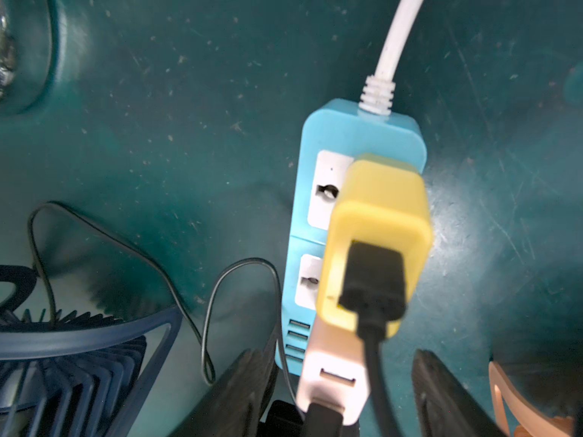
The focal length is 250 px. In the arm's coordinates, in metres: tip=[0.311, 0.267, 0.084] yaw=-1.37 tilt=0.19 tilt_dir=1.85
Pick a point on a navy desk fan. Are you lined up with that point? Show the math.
Navy desk fan: at (55, 389)
Spot straight below the gripper: (328, 366)
Offset right in the picture: about -0.161 m
Offset up in the picture: about -0.061 m
Picture right, in the arm's axes = (cos(yaw), sin(yaw)) = (cos(-1.37), sin(-1.37)) = (0.199, -0.980)
Picture up, in the arm's axes = (-sin(yaw), cos(yaw)) = (0.980, 0.199)
Move = offset right * picture right + offset up * picture up = -0.161 * (0.199, -0.980) + (-0.061) * (0.980, 0.199) = (-0.092, 0.146) m
New position = tip + move = (0.311, 0.267) + (-0.092, 0.146) = (0.219, 0.413) m
Length of the move = sqrt((-0.092)^2 + 0.146^2) = 0.173 m
Lined up (within 0.02 m)? 0.173 >= 0.02, so no
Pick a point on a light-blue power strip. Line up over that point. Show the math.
Light-blue power strip: at (342, 129)
Spot straight below the gripper: (328, 366)
Offset right in the picture: about -0.002 m
Offset up in the picture: about 0.076 m
Picture right, in the arm's axes = (cos(yaw), sin(yaw)) = (cos(-1.37), sin(-1.37)) = (0.199, -0.980)
Picture up, in the arm's axes = (-sin(yaw), cos(yaw)) = (0.980, 0.199)
Move = offset right * picture right + offset up * picture up = -0.002 * (0.199, -0.980) + 0.076 * (0.980, 0.199) = (0.074, 0.017) m
New position = tip + move = (0.311, 0.267) + (0.074, 0.017) = (0.385, 0.284) m
Length of the move = sqrt(0.074^2 + 0.017^2) = 0.076 m
Lined up before the move (within 0.02 m)? 0.076 >= 0.02, so no
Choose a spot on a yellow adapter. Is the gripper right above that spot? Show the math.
Yellow adapter: at (380, 214)
Spot straight below the gripper: (328, 366)
Offset right in the picture: about 0.013 m
Offset up in the picture: about 0.061 m
Picture right, in the arm's axes = (cos(yaw), sin(yaw)) = (cos(-1.37), sin(-1.37)) = (0.199, -0.980)
Picture up, in the arm's axes = (-sin(yaw), cos(yaw)) = (0.980, 0.199)
Move = offset right * picture right + offset up * picture up = 0.013 * (0.199, -0.980) + 0.061 * (0.980, 0.199) = (0.062, -0.001) m
New position = tip + move = (0.311, 0.267) + (0.062, -0.001) = (0.373, 0.266) m
Length of the move = sqrt(0.062^2 + (-0.001)^2) = 0.062 m
Lined up (within 0.02 m)? 0.062 >= 0.02, so no
